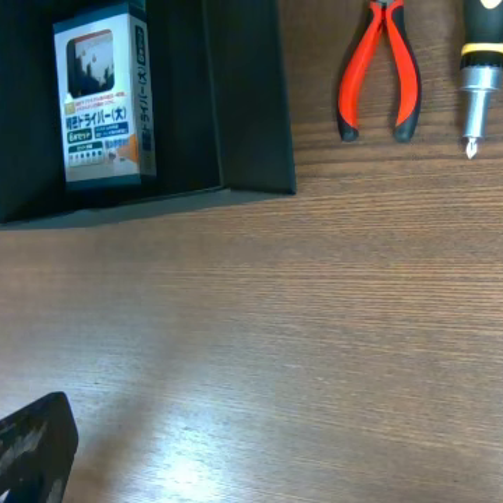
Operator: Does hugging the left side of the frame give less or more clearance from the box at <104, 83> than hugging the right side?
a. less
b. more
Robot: a.
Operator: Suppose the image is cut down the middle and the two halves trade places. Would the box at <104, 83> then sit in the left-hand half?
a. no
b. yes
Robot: a.
